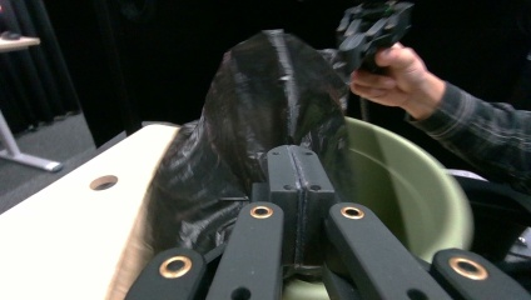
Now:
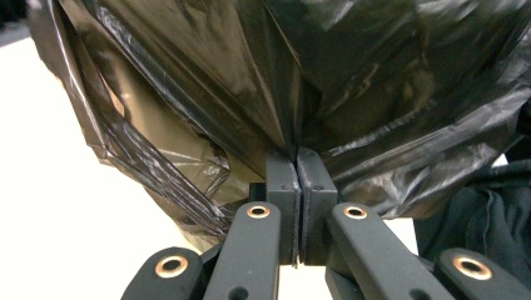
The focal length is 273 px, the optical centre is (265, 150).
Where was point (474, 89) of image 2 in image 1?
hidden
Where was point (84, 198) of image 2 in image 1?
out of view
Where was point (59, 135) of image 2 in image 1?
[111, 261]
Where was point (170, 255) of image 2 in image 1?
on the gripper
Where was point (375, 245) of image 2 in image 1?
on the gripper
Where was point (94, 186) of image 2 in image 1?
out of view
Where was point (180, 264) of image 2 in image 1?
on the gripper
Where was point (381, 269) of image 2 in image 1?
on the gripper
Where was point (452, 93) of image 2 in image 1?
hidden
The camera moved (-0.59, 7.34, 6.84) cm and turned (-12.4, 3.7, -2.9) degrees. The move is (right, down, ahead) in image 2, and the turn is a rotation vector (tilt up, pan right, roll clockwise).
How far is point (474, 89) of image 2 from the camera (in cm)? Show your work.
Same point in image 1: hidden, so can't triangulate
Depth ≈ 9.6 cm
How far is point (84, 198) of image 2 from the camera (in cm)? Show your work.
Same point in image 1: out of view, so can't triangulate
Depth ≈ 23.9 cm
